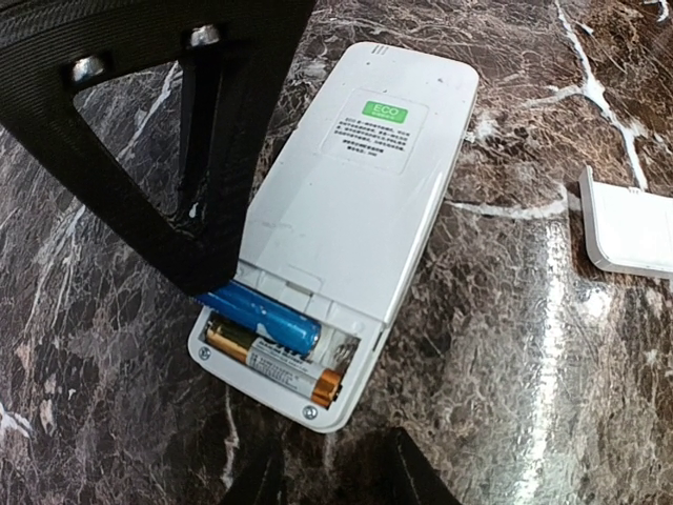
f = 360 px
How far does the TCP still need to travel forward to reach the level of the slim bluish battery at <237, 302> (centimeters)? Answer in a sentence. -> Ignoring sideways offset, the slim bluish battery at <237, 302> is ahead of the fingertips along the gripper's pointing direction by 2.3 cm.
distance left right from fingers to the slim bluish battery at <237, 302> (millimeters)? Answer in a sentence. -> The lateral offset of the slim bluish battery at <237, 302> from the gripper fingertips is 28 mm left.
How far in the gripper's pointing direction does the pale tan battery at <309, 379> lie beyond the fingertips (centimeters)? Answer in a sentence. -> Along the tool axis, the pale tan battery at <309, 379> sits beyond the tool tip by 0.9 cm.
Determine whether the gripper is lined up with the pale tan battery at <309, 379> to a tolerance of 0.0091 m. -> No
